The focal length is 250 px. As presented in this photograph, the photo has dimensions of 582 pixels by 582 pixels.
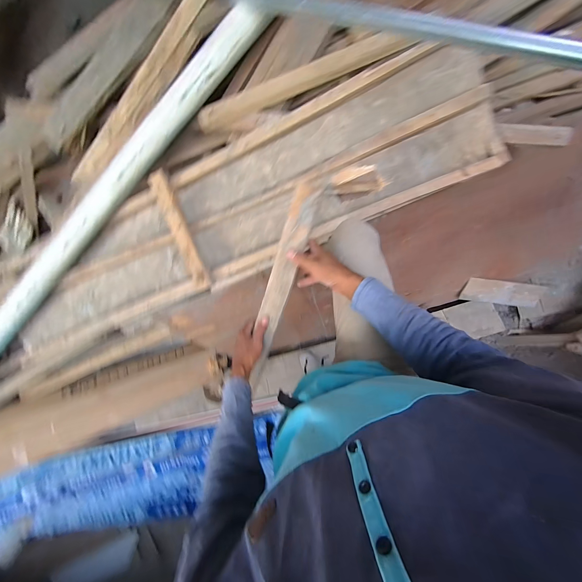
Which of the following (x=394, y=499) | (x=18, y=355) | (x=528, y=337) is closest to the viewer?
(x=394, y=499)

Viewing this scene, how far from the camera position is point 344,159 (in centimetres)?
79.0

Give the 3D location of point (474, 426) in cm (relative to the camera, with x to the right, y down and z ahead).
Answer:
(15.5, 11.5, 21.5)

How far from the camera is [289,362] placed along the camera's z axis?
1620 millimetres

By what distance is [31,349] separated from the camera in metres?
1.181

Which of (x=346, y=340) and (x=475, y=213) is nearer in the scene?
(x=346, y=340)

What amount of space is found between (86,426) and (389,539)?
1.848 m

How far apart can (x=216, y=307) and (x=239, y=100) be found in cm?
77.0

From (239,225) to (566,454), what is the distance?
0.886m

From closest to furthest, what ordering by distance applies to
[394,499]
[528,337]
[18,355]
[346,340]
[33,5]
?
[394,499] → [346,340] → [33,5] → [18,355] → [528,337]

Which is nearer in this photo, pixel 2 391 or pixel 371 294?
pixel 371 294

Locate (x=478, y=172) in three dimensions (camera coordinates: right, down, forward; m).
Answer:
(0.563, -0.355, 0.765)

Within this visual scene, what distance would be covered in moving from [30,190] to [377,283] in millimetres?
1387

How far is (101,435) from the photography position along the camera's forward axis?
63.21 inches

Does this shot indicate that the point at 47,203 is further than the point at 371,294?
Yes

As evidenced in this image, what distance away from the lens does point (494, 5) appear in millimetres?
856

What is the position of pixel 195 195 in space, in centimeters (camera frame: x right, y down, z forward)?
(-35.8, -35.5, 94.9)

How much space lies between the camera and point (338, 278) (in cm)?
49.6

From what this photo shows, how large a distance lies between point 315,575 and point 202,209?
3.226 feet

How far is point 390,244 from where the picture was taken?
118.5cm

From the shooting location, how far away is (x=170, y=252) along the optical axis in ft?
3.227

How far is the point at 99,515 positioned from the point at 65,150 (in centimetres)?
253.8

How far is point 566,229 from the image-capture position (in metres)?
1.327
